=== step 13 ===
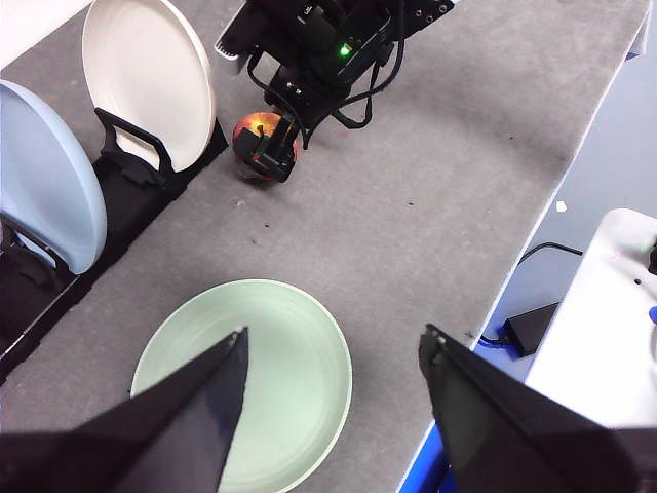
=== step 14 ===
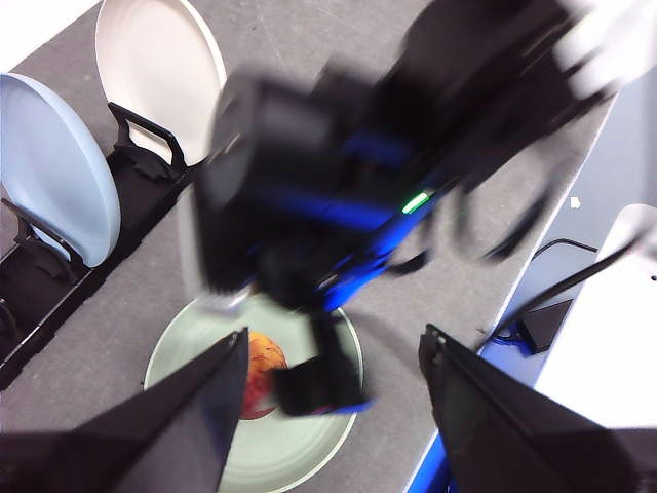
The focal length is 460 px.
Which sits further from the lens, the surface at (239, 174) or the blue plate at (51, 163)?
The blue plate at (51, 163).
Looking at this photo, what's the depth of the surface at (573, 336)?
450 millimetres.
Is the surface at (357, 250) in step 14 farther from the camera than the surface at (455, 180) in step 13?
No.
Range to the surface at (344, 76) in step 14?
193 millimetres.
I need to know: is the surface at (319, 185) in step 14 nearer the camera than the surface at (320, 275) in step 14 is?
Yes.
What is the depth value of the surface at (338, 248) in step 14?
215 millimetres.
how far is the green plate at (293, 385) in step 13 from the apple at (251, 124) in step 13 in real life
292 millimetres.
